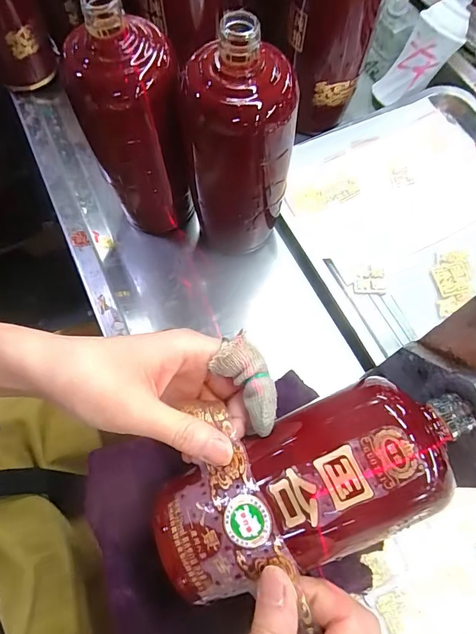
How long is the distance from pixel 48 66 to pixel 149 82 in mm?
353

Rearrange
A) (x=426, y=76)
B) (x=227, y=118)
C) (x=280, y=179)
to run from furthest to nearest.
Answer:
1. (x=426, y=76)
2. (x=280, y=179)
3. (x=227, y=118)

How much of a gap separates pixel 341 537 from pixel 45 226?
1.187m

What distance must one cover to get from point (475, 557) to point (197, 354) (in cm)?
26.4

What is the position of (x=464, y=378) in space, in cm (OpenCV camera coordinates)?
(12.9, 3.5, 22.0)

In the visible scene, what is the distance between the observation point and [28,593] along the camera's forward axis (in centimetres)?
30.0

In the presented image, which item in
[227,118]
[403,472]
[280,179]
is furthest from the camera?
[280,179]

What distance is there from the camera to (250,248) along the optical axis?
15.46 inches

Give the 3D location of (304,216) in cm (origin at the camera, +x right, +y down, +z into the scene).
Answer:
(6.8, -10.3, 40.6)

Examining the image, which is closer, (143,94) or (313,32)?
(143,94)

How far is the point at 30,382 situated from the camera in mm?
223

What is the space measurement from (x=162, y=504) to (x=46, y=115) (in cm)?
46.7

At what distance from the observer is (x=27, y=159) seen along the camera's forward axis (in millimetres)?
944

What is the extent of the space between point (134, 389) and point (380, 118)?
408 mm

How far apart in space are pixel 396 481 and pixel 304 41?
0.406m

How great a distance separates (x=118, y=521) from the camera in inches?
10.27

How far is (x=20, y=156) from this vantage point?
935 millimetres

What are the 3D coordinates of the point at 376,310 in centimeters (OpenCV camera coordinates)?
(13.6, -0.6, 38.1)

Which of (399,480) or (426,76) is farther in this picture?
(426,76)

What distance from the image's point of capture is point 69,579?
31.8cm

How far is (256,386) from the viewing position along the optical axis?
23.1 centimetres

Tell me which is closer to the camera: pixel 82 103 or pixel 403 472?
pixel 403 472

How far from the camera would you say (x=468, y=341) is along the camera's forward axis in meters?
0.219
